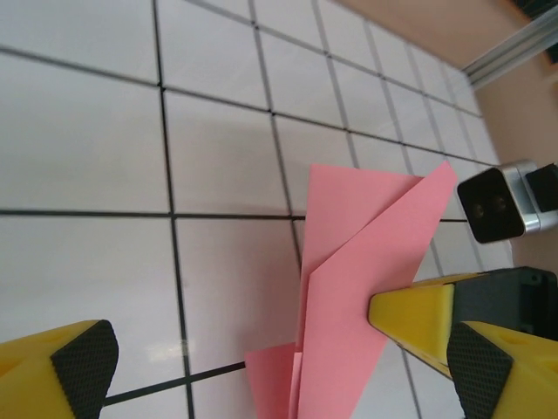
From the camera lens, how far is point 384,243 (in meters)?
0.177

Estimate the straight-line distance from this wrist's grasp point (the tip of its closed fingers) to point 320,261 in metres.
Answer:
0.085

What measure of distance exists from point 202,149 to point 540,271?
8.60 inches

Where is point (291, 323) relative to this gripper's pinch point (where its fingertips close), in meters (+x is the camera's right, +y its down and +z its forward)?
(0.009, 0.047, 0.158)

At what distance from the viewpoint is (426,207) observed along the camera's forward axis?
0.182 m

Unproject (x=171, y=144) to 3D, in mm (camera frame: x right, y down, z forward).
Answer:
(-75, -47, 243)

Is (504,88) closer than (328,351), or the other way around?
(328,351)

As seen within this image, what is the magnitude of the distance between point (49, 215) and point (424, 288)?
0.197m

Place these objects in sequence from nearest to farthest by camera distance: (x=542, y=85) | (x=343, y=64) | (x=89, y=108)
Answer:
(x=89, y=108) → (x=343, y=64) → (x=542, y=85)

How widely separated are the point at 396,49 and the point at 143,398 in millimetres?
539

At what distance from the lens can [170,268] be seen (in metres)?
0.214

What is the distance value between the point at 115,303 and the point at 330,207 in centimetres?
12.9

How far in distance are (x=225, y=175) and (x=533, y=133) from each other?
647mm

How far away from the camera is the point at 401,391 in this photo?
0.292 m

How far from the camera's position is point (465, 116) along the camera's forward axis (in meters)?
0.588

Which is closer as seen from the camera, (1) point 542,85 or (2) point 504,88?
(1) point 542,85

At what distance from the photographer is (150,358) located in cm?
19.1

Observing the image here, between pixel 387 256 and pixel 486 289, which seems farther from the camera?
pixel 387 256

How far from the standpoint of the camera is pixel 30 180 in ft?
0.611

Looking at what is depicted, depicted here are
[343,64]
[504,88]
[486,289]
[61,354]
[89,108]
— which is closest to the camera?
[61,354]

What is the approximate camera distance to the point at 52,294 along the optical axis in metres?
0.175

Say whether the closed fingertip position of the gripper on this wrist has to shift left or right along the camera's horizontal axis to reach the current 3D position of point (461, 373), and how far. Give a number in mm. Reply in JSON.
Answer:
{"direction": "right", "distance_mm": 46}

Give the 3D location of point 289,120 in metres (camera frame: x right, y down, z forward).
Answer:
(0.012, -0.086, 0.324)

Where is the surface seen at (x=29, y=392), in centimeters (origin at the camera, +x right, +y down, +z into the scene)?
(-4.7, 3.4, 6.4)

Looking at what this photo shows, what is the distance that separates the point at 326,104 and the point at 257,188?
0.148 metres

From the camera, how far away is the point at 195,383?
0.200m

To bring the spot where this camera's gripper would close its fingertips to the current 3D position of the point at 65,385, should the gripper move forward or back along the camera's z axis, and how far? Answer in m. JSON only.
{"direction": "back", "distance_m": 0.020}
